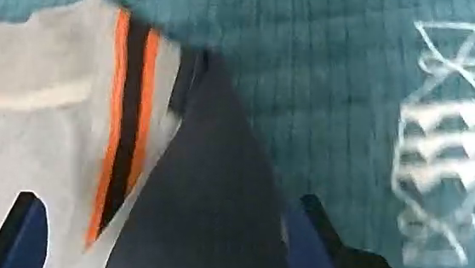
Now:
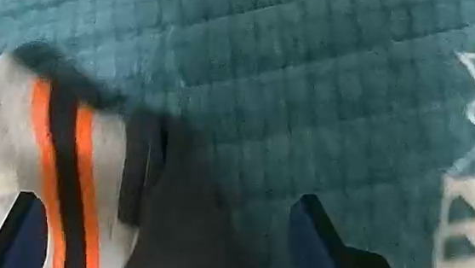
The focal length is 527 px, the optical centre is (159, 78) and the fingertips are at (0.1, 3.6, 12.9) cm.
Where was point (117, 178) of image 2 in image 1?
[170, 85]
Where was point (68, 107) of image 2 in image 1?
[142, 31]
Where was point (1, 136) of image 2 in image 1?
[78, 55]
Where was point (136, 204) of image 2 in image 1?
[183, 100]
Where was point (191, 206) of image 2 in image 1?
[220, 109]
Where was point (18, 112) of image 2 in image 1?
[101, 33]
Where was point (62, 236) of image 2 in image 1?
[117, 132]
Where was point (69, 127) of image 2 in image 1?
[140, 46]
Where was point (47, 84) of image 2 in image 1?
[128, 14]
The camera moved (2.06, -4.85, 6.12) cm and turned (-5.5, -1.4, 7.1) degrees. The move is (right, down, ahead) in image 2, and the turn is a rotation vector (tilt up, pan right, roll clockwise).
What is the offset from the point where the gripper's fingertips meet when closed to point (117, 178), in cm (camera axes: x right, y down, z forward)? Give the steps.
Match in image 1: (170, 85)
Lens distortion: small
Without the rotation = (170, 85) rotated by (5.5, 1.4, -7.1) degrees = (181, 32)
Shift in y = 32 - 178 = -146 px
Pixels from centre = 32 - 78 = -46 px
Depth = (focal length · move down - pixels from centre · move ahead) / shift = (527 · (-4.85) - (-46) · 6.12) / (-146) = (-2555.95 - (-281.52)) / (-146) = -2274.43 / (-146) = 15.6 cm
Right of the camera = (x - centre x) · depth / focal length = (117 - 159) · 15.6 / 527 = -1.2 cm
Down from the camera = (y - centre y) · depth / focal length = (178 - 78) · 15.6 / 527 = 3.0 cm
From the fingertips = (right, down, depth) - fingertips = (-1.2, 3.0, 15.6) - (0.1, 3.6, 12.9) = (-1.3, -0.6, 2.7) cm
If I closed now, would that point be between the fingertips? no
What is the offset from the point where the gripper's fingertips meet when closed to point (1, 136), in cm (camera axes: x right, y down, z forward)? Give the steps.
Match in image 1: (78, 55)
Lens distortion: small
Without the rotation = (78, 55) rotated by (5.5, 1.4, -7.1) degrees = (85, 14)
Shift in y = 14 - 136 = -122 px
Pixels from centre = 14 - 78 = -64 px
Depth = (focal length · move down - pixels from centre · move ahead) / shift = (527 · (-4.85) - (-64) · 6.12) / (-122) = (-2555.95 - (-391.68)) / (-122) = -2164.27 / (-122) = 17.7 cm
Right of the camera ≈ -5.6 cm
Down from the camera ≈ 2.0 cm
From the fingertips = (right, down, depth) - fingertips = (-5.6, 2.0, 17.7) - (0.1, 3.6, 12.9) = (-5.7, -1.6, 4.8) cm
If I closed now, would that point be between the fingertips? no
